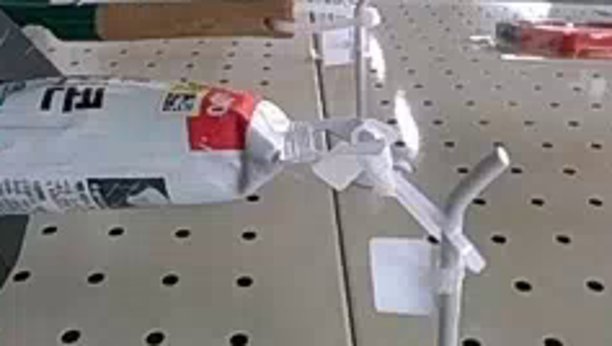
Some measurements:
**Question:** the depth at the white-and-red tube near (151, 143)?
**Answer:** ~10.4 cm

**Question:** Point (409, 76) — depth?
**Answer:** ~41.8 cm

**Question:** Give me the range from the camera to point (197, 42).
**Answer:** ~46.9 cm

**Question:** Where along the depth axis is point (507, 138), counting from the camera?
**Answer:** ~33.6 cm

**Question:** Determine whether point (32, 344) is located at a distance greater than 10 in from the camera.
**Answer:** nope

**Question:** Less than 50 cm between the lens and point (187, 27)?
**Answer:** yep

